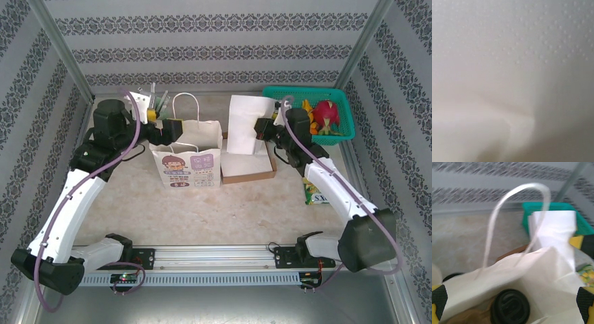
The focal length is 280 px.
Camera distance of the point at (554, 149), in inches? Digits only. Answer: 3.5
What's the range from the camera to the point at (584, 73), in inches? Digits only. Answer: 3.3
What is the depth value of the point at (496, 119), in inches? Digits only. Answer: 3.5
